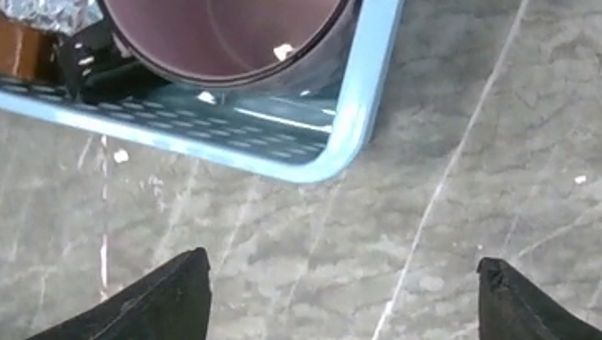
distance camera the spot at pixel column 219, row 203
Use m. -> about 0.325 m
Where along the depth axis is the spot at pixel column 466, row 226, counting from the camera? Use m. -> about 0.292 m
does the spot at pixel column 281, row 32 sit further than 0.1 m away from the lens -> yes
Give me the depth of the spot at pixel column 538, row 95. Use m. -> about 0.282 m
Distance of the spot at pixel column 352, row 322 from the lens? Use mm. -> about 309 mm
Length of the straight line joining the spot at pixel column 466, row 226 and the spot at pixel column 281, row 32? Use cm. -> about 11.0 cm
